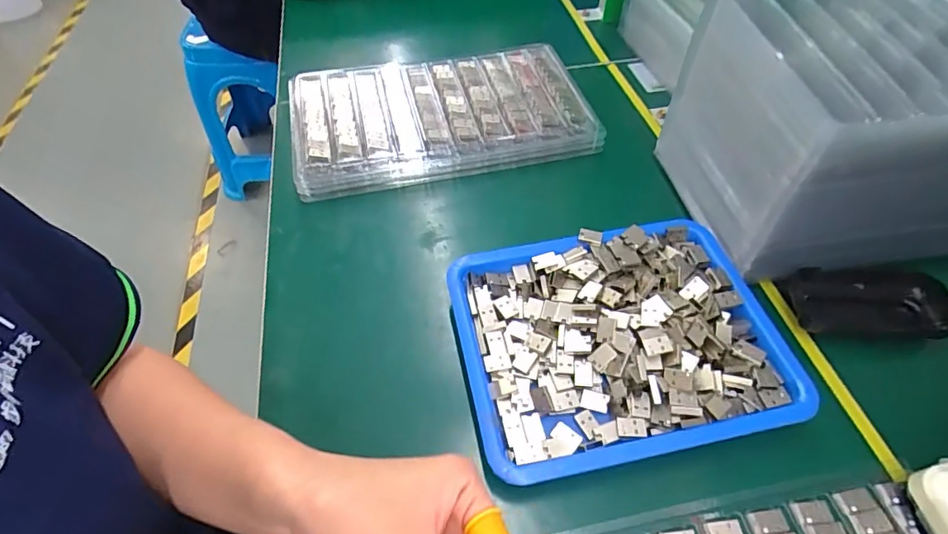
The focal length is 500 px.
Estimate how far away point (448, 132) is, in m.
0.50
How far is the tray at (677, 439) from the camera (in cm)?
35.5
